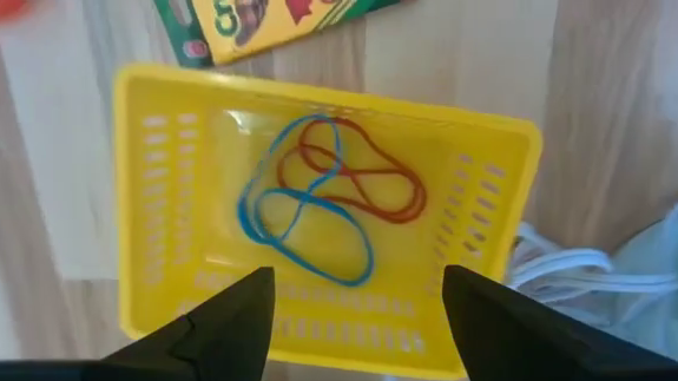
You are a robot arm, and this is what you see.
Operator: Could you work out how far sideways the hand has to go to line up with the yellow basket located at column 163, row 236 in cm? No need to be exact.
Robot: left: 9 cm
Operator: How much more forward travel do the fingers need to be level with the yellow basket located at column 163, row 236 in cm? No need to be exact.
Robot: about 6 cm
